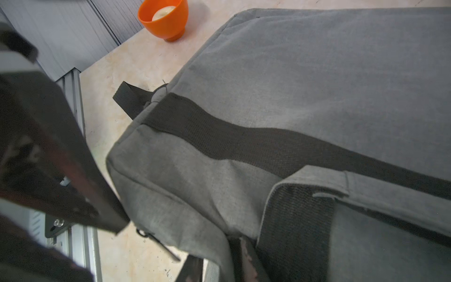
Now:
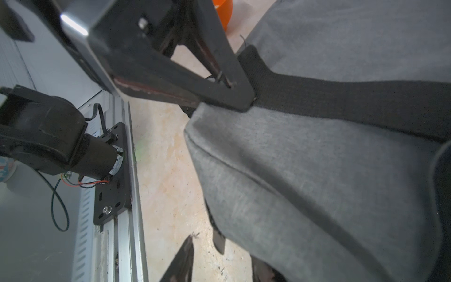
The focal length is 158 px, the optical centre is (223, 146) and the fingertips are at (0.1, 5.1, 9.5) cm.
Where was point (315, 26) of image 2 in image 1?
[240, 62]
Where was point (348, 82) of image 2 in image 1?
[246, 127]
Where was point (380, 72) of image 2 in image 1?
[270, 119]
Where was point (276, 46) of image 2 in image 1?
[200, 85]
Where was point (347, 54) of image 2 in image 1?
[255, 98]
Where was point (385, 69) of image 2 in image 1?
[275, 116]
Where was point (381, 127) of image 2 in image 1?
[255, 165]
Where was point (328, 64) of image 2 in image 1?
[239, 106]
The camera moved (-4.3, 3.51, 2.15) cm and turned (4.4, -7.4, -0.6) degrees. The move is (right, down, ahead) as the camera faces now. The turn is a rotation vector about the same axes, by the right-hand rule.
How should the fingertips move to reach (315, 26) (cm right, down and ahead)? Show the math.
Same point in image 1: (240, 62)
Lens distortion: small
With the camera's turn undone = (240, 62) rotated by (-4.4, 7.4, 0.6) degrees = (261, 76)
Shift in x = 261 − 315 = -54 px
Pixels from centre = 261 − 223 = 38 px
Depth = (focal length × move right − pixels from centre × move ahead) / shift = (158 × (-4.3) − 38 × 2.15) / (-54) = (-679.4 − 81.7) / (-54) = -761.1 / (-54) = 14.1 cm
Right of the camera ≈ 8.3 cm
Down from the camera ≈ -10.0 cm
From the fingertips = (right, down, depth) − fingertips = (8.3, -10.0, 14.1) − (0.1, 5.1, 9.5) = (8.2, -15.1, 4.6) cm
Between the fingers? no
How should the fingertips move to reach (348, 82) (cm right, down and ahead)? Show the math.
Same point in image 1: (246, 127)
Lens distortion: small
With the camera's turn undone = (246, 127) rotated by (-4.4, 7.4, 0.6) degrees = (267, 139)
Shift in x = 267 − 348 = -81 px
Pixels from centre = 267 − 223 = 44 px
Depth = (focal length × move right − pixels from centre × move ahead) / shift = (158 × (-4.3) − 44 × 2.15) / (-81) = (-679.4 − 94.6) / (-81) = -774 / (-81) = 9.6 cm
Right of the camera ≈ 7.6 cm
Down from the camera ≈ -3.6 cm
From the fingertips = (right, down, depth) − fingertips = (7.6, -3.6, 9.6) − (0.1, 5.1, 9.5) = (7.5, -8.7, 0.1) cm
Between the fingers? no
